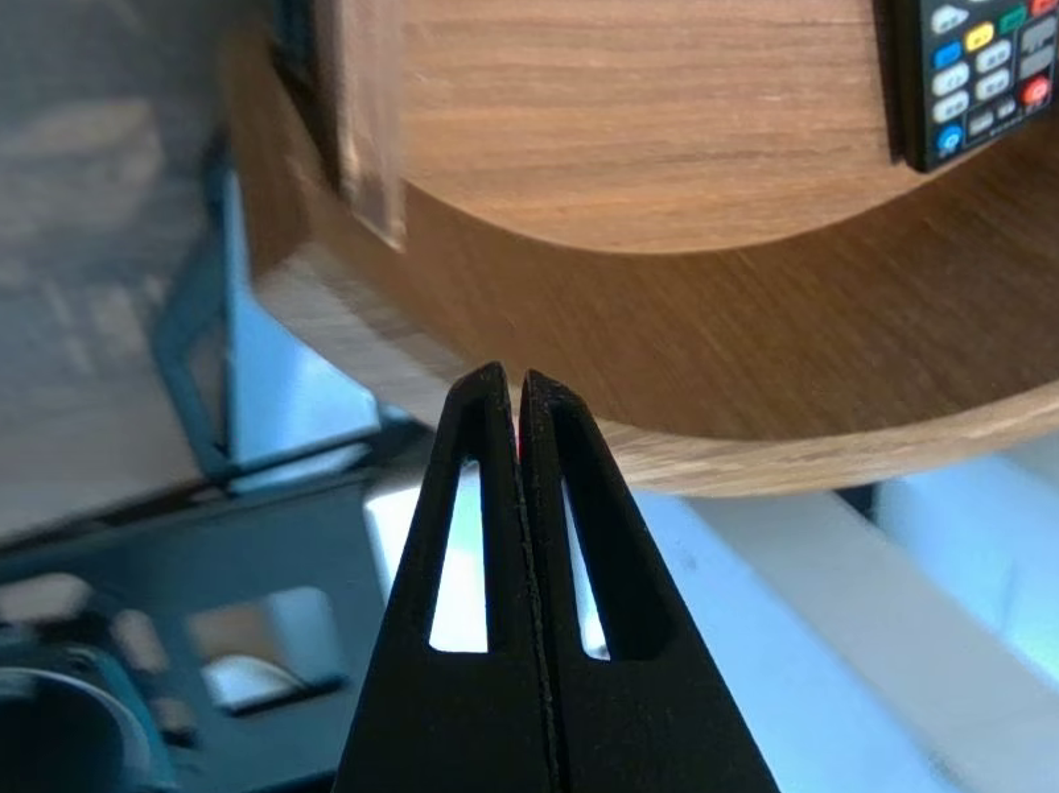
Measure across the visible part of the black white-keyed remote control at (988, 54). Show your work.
Physical span ≈ 5.3 cm
Edges: (897, 54), (1055, 54)
Apparent span = 1055 - 897 = 158 px
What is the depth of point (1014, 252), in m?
0.28
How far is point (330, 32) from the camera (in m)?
0.19
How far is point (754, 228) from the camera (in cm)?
31.5
